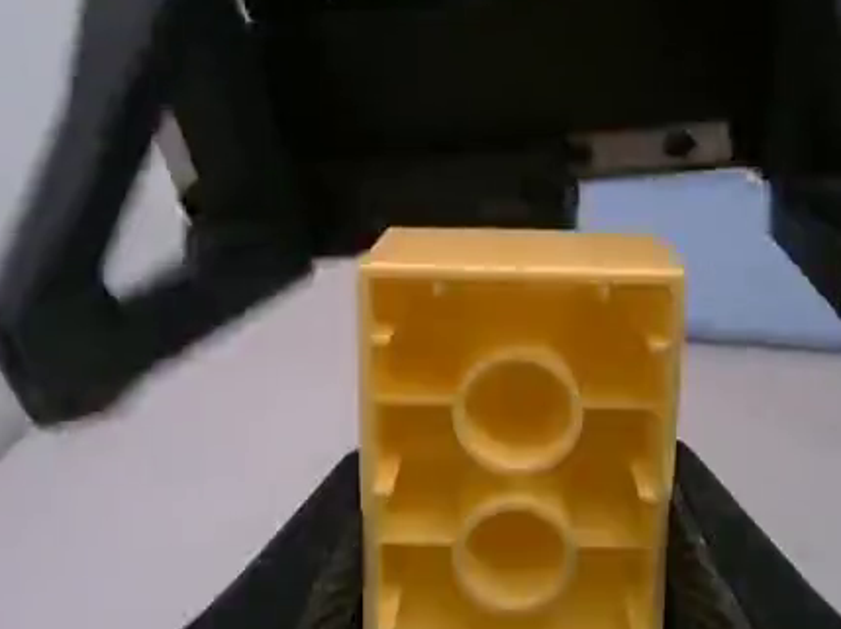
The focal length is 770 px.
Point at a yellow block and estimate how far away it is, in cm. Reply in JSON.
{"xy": [520, 349], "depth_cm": 7.5}
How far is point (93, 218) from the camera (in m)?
0.082
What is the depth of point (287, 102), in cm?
14.7
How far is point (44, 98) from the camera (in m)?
0.522
